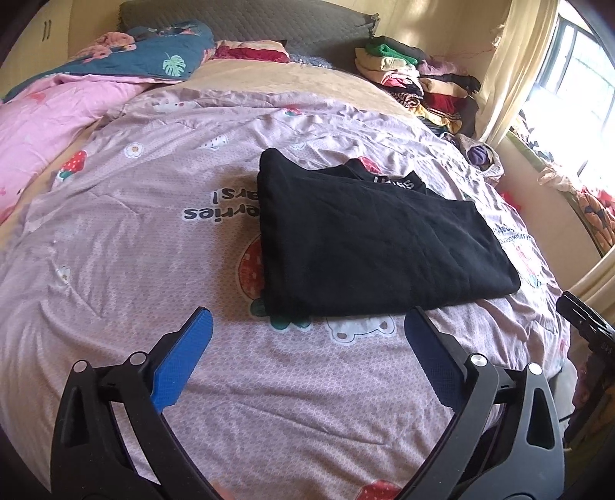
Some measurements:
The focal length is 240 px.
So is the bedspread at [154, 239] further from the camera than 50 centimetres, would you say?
No
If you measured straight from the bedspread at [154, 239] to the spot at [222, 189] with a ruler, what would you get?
10.8 centimetres
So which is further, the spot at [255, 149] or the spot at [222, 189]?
The spot at [255, 149]
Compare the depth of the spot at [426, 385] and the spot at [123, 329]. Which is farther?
The spot at [426, 385]
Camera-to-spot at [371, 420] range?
15.6 centimetres
